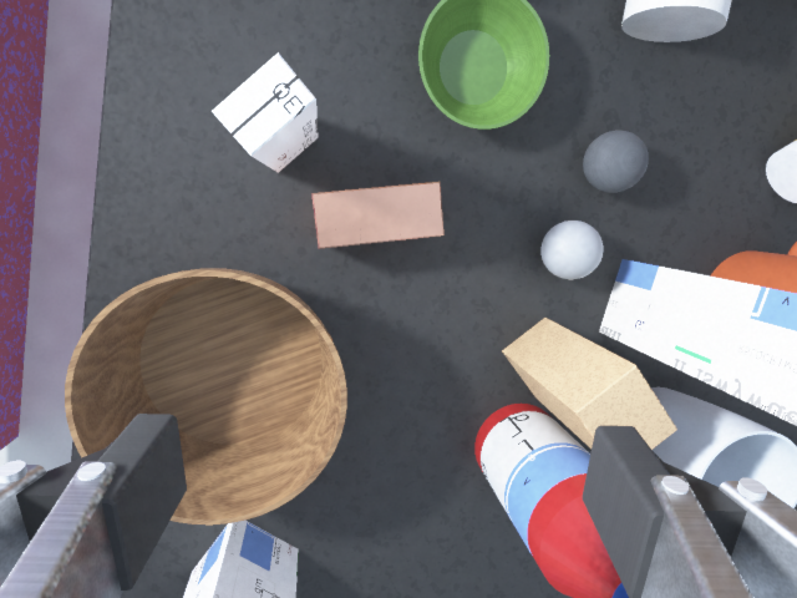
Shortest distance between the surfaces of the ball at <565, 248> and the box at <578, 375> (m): 0.032m
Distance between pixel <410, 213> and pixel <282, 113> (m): 0.115m
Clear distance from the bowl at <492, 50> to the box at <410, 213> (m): 0.038m
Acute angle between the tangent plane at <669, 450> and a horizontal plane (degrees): 86 degrees
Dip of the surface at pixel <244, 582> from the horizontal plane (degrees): 90 degrees
